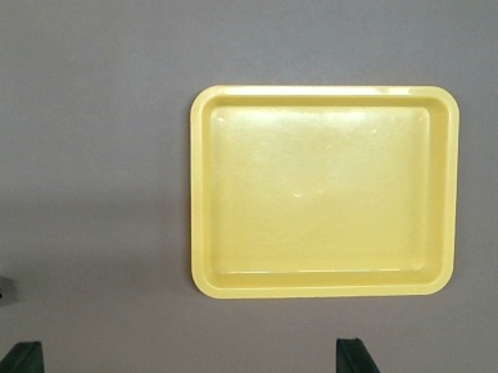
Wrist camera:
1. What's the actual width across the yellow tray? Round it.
33 cm
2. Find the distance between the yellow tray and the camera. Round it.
64 cm
